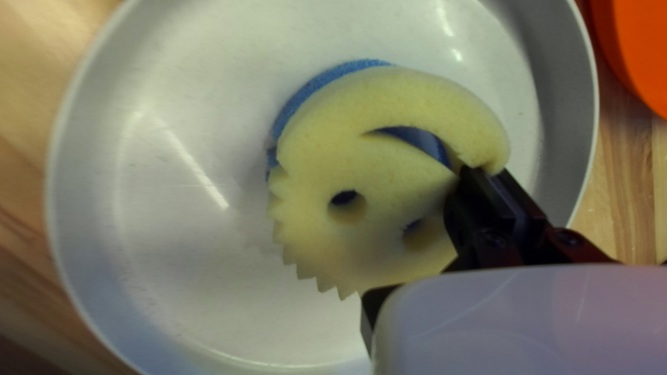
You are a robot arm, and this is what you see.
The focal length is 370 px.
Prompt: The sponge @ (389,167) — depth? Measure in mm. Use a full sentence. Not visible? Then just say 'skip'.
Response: Relative to the camera, the sponge @ (389,167) sits at a depth of 139 millimeters.

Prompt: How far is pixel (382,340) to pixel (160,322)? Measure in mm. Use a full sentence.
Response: Going straight from pixel (382,340) to pixel (160,322) covers 149 millimeters.

